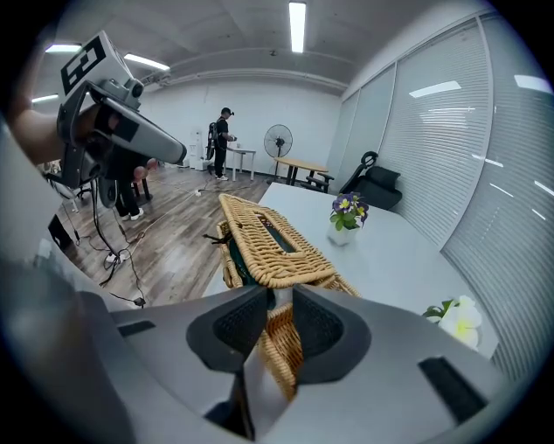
<question>How far away does the person at (223, 142) sit from the point where this was shot? In meters, please. No need to be exact.</question>
<answer>Depth: 2.6 m.</answer>
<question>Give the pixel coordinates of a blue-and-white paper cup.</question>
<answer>I don't see the blue-and-white paper cup anywhere in the frame.</answer>
